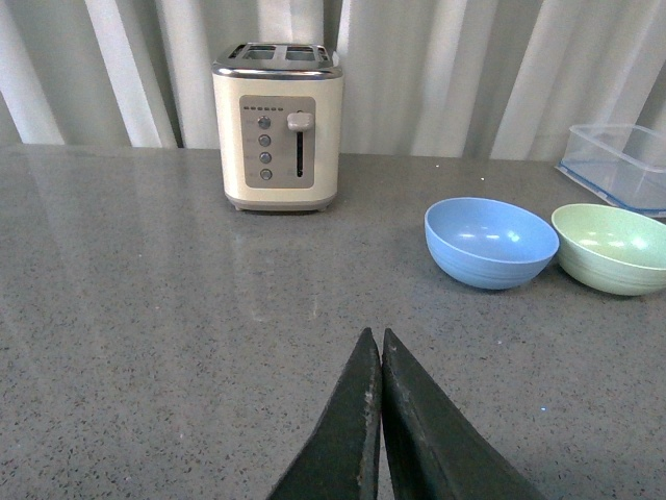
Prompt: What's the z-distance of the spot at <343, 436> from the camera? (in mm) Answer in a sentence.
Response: The depth is 65 mm.

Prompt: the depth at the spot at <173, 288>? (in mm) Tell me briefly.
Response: 410 mm, roughly.

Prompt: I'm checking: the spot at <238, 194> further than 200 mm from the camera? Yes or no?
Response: Yes.

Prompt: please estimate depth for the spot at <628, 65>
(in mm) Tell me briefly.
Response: Around 688 mm.

